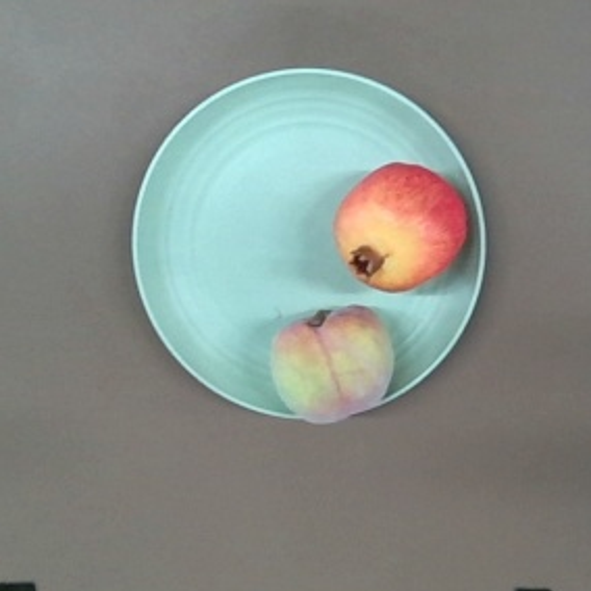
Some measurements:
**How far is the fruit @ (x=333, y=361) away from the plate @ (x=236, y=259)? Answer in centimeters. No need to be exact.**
11 cm

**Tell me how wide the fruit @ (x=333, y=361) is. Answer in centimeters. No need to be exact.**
7 cm

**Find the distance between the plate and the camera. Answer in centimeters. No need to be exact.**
54 cm

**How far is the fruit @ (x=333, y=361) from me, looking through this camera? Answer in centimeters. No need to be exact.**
48 cm

